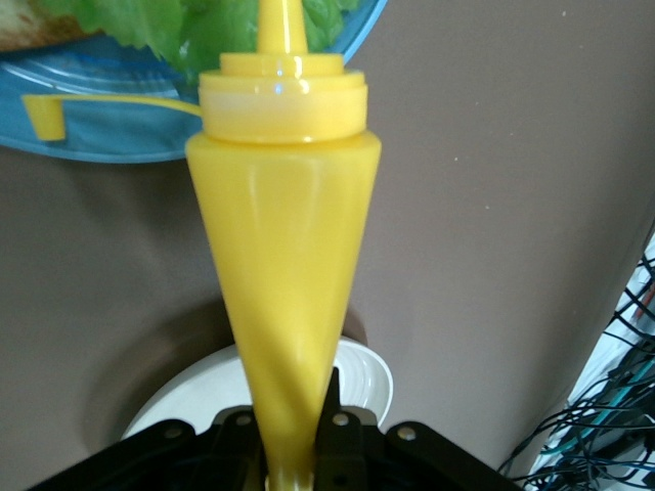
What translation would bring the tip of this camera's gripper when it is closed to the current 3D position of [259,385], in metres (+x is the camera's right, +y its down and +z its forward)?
(-0.007, -0.025, -0.066)

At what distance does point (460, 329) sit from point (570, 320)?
0.183 m

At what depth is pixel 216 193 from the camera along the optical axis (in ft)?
0.260

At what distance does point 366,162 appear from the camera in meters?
0.081

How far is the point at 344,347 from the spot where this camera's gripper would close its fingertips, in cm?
10.6

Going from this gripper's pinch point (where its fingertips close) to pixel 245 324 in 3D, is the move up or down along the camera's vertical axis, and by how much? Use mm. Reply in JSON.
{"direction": "up", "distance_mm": 42}

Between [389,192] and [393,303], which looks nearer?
[389,192]

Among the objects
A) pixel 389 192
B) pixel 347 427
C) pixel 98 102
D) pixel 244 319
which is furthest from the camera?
pixel 389 192

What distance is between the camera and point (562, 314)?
429 mm

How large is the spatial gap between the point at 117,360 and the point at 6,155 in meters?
0.118

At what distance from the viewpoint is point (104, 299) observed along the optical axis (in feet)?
0.638

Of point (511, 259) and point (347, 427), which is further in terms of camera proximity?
point (511, 259)

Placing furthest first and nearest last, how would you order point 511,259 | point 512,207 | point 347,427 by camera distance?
point 511,259 → point 512,207 → point 347,427

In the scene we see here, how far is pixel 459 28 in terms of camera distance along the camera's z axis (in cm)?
19.6

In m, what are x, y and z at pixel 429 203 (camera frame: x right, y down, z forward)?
(0.063, -0.028, 0.253)

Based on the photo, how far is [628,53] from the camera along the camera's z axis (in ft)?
0.840

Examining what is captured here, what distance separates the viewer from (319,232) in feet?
0.265

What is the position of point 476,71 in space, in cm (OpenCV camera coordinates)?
(7.9, -9.6, 21.4)

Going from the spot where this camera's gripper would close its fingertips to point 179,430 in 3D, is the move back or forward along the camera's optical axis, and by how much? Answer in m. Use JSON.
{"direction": "back", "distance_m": 0.053}

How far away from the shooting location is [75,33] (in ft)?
0.400

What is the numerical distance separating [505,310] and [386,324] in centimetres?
13.8

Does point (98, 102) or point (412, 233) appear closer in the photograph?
point (98, 102)

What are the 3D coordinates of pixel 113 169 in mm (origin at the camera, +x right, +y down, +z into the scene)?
(-91, -33, 165)

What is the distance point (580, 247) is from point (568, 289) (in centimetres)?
6.0

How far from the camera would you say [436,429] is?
0.454 metres

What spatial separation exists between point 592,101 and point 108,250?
30.9cm

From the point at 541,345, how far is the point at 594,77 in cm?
30.6
